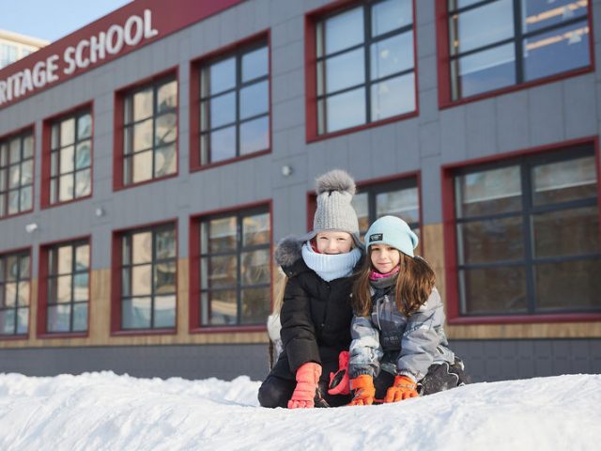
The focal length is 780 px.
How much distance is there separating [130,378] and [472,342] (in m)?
6.54

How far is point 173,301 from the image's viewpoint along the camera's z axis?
50.6 feet

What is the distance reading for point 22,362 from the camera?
18.8 meters

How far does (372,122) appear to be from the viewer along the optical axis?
40.1ft

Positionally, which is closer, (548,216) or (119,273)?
(548,216)

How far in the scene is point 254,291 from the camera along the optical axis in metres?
14.0

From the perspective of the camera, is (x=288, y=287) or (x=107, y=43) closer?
(x=288, y=287)

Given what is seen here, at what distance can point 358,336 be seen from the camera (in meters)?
4.48

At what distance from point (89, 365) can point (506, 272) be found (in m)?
9.94

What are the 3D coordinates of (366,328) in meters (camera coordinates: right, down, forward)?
(0.38, 0.60, 4.51)

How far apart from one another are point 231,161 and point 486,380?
6.42m

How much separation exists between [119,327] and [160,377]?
192cm

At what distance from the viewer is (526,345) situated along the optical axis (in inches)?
392

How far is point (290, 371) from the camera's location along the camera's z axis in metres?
4.88

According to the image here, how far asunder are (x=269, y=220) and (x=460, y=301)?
4189 mm

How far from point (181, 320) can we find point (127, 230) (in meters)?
2.95

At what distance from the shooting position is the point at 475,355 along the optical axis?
1045 cm

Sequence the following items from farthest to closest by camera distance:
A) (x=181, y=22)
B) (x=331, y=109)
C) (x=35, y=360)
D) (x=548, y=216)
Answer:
(x=35, y=360), (x=181, y=22), (x=331, y=109), (x=548, y=216)

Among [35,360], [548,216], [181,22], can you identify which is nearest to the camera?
[548,216]

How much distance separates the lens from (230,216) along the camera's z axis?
14602 mm

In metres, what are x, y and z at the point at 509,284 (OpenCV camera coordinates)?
(2.82, 0.79, 10.46)

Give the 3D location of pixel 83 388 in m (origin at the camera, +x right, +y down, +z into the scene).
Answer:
(-1.25, 0.93, 4.45)
